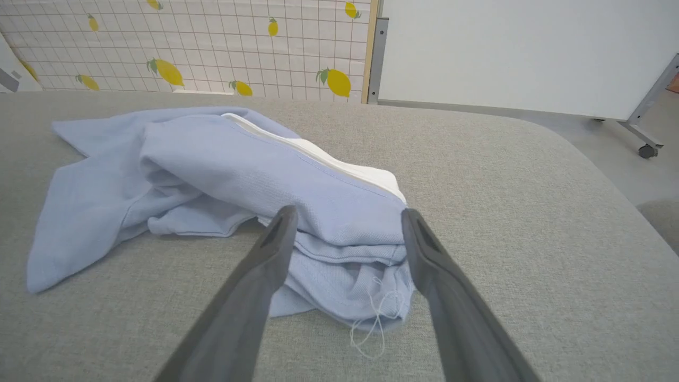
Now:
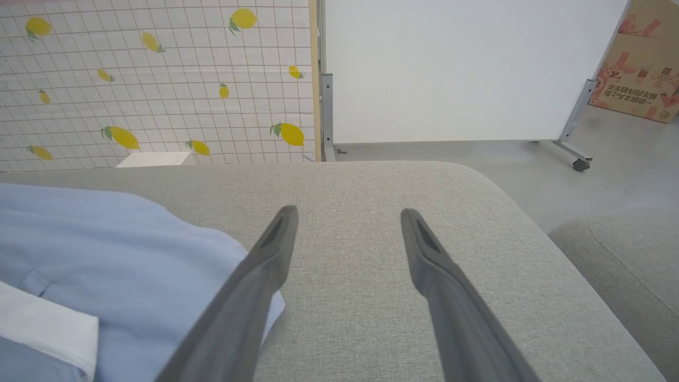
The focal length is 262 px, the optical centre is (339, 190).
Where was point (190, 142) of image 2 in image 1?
[233, 83]
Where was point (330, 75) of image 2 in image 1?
[386, 19]
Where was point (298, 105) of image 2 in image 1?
[349, 49]
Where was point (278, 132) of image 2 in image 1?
[324, 79]
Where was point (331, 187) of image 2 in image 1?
[399, 128]
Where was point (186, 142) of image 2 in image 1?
[230, 82]
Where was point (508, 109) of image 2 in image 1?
[580, 78]
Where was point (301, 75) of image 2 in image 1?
[357, 14]
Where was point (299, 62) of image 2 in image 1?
[358, 0]
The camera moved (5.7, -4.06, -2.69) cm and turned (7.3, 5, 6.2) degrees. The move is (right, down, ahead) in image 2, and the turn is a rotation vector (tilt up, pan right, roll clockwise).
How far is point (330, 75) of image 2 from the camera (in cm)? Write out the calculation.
In image 1: (386, 19)
Lens distortion: small
Without the rotation = (386, 19) rotated by (-7.3, -5, -6.2) degrees = (345, 62)
Shift in x = 345 - 330 = 15 px
Pixels from centre = 345 - 339 = 6 px
Depth = (focal length * move right - pixels from centre * move ahead) / shift = (262 * 5.7 - 6 * (-2.69)) / 15 = (1493.4 - (-16.14)) / 15 = 1509.54 / 15 = 100.6 cm
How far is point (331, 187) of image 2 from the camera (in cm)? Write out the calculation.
In image 1: (399, 128)
Lens distortion: small
Without the rotation = (399, 128) rotated by (-7.3, -5, -6.2) degrees = (369, 158)
Shift in x = 369 - 331 = 38 px
Pixels from centre = 369 - 339 = 30 px
Depth = (focal length * move right - pixels from centre * move ahead) / shift = (262 * 5.7 - 30 * (-2.69)) / 38 = (1493.4 - (-80.7)) / 38 = 1574.1 / 38 = 41.4 cm
